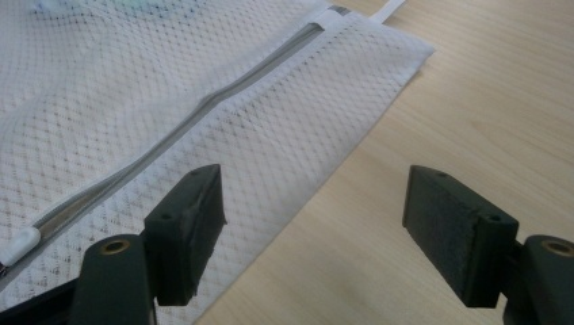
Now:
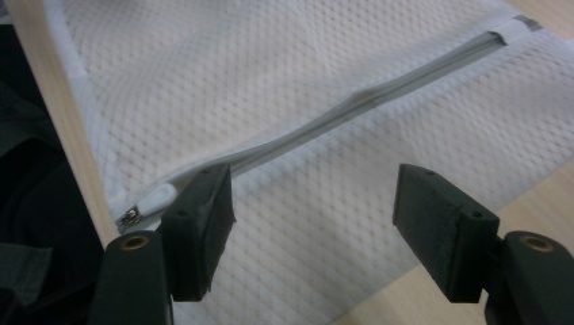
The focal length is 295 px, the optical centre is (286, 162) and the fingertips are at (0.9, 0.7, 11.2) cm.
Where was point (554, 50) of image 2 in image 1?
[360, 26]
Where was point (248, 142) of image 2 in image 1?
[114, 169]
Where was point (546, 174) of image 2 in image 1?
[376, 120]
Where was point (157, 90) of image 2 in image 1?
[10, 146]
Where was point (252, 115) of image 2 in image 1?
[115, 145]
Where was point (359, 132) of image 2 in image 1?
[206, 130]
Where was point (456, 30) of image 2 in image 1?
[286, 28]
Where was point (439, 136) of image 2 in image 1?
[281, 115]
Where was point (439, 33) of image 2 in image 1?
[273, 33]
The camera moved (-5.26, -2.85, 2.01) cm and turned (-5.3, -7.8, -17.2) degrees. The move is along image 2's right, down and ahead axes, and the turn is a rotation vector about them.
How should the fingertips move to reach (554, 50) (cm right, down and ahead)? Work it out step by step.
Same point in image 1: (360, 26)
Lens distortion: small
Without the rotation = (360, 26) rotated by (5.3, 7.8, 17.2) degrees = (455, 21)
Parallax in x = 455 - 554 = -99 px
Pixels from centre = 455 - 286 = 169 px
Depth = (focal length · move right - pixels from centre · move ahead) / parallax = (295 · (-5.26) - 169 · 2.01) / (-99) = (-1551.7 - 339.69) / (-99) = -1891.39 / (-99) = 19.1 cm
Right of the camera ≈ 17.5 cm
Down from the camera ≈ -7.3 cm
From the fingertips = (right, down, depth) - fingertips = (17.5, -7.3, 19.1) - (0.9, 0.7, 11.2) = (16.6, -8.0, 7.9) cm
Between the fingers? no
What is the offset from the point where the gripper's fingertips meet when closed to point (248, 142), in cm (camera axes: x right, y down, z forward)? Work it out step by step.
Same point in image 1: (114, 169)
Lens distortion: small
Without the rotation = (114, 169) rotated by (5.3, 7.8, 17.2) degrees = (171, 100)
Parallax in x = 171 - 248 = -77 px
Pixels from centre = 171 - 286 = -115 px
Depth = (focal length · move right - pixels from centre · move ahead) / parallax = (295 · (-5.26) - (-115) · 2.01) / (-77) = (-1551.7 - (-231.15)) / (-77) = -1320.55 / (-77) = 17.1 cm
Right of the camera = (x - centre x) · depth / focal length = (248 - 286) · 17.1 / 295 = -2.2 cm
Down from the camera = (y - centre y) · depth / focal length = (142 - 162) · 17.1 / 295 = -1.2 cm
From the fingertips = (right, down, depth) - fingertips = (-2.2, -1.2, 17.1) - (0.9, 0.7, 11.2) = (-3.1, -1.9, 5.9) cm
Between the fingers? no
